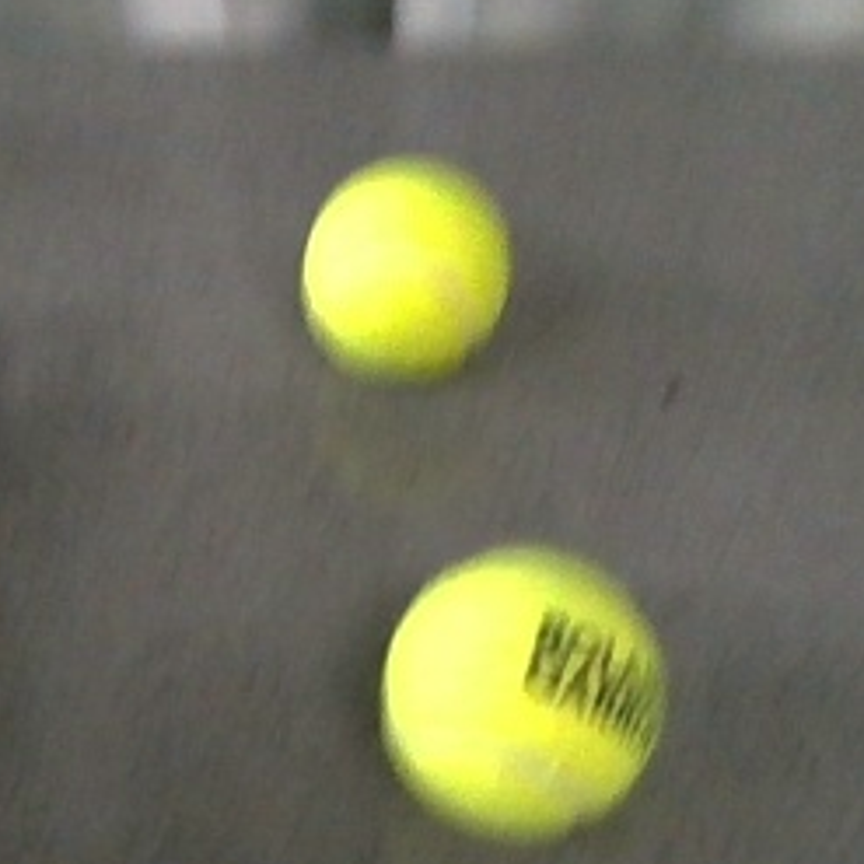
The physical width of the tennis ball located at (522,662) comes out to 6.6 centimeters.
